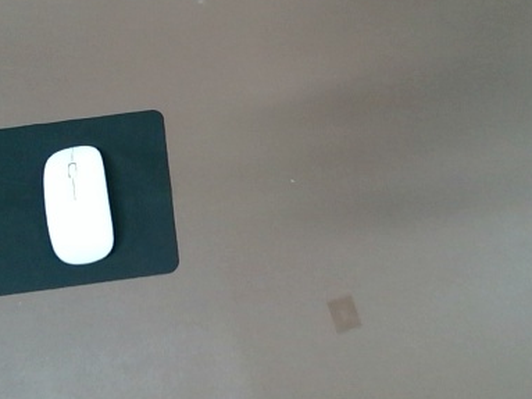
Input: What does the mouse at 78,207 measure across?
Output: approximately 59mm
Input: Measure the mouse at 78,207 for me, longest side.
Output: approximately 111mm
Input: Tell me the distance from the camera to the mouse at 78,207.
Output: approximately 501mm
